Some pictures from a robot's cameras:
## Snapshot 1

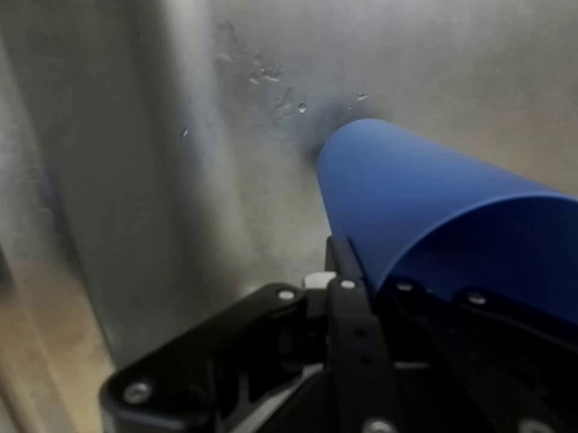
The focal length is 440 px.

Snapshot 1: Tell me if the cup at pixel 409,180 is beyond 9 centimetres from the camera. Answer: Yes.
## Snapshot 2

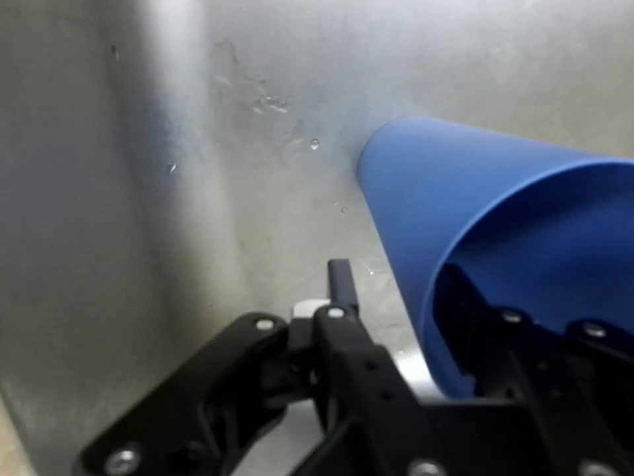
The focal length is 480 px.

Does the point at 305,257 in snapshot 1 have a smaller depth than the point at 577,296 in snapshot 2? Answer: No.
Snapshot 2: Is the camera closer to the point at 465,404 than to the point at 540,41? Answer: Yes.
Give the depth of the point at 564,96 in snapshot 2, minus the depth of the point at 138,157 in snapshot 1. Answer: 6.5 centimetres.
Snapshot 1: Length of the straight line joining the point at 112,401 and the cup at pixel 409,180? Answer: 11.0 centimetres.
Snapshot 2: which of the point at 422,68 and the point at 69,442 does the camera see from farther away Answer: The point at 422,68.
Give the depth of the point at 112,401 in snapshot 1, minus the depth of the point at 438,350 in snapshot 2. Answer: -6.9 centimetres.
